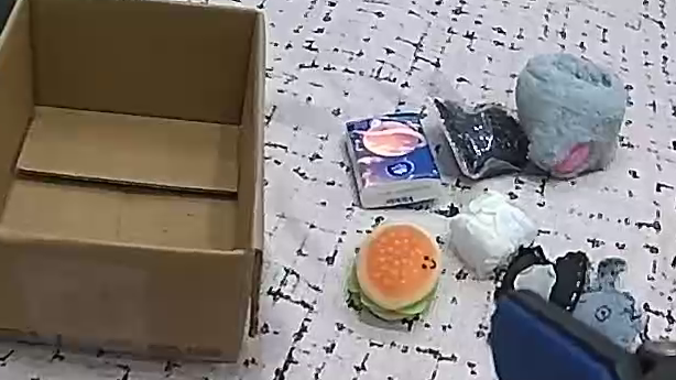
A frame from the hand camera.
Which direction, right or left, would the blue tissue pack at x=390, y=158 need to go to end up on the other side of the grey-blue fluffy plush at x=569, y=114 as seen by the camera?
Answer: right
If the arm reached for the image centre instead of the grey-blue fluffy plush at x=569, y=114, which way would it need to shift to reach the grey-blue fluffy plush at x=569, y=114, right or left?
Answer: right
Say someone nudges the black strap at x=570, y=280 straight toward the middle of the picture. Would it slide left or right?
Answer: left
